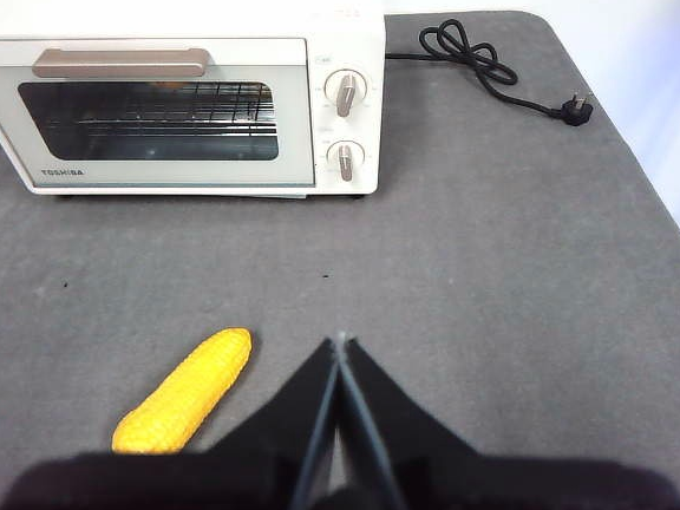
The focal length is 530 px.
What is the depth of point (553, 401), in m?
0.436
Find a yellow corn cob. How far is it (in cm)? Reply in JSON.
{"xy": [159, 426], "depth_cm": 37.8}
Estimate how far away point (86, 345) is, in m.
0.468
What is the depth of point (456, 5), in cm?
86.5
